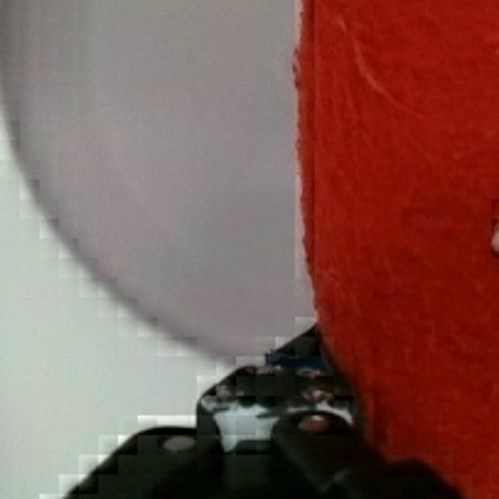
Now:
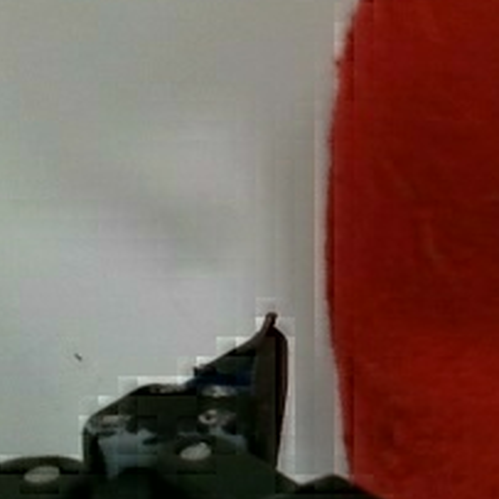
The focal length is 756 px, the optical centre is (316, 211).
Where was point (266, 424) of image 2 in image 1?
on the gripper
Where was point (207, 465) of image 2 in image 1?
on the gripper
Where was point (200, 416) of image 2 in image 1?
on the gripper
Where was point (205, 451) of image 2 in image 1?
on the gripper
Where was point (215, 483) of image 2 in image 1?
on the gripper
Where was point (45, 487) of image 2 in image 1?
on the gripper
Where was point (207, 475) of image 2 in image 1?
on the gripper
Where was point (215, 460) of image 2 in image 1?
on the gripper
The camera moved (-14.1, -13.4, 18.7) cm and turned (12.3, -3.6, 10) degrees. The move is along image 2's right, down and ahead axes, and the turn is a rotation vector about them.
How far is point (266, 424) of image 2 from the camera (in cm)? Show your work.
Same point in image 1: it moves with the camera, so can't triangulate
Depth by eye ≈ 12.0 cm
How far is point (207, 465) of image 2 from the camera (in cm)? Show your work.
Same point in image 1: it moves with the camera, so can't triangulate
Depth by eye ≈ 9.6 cm
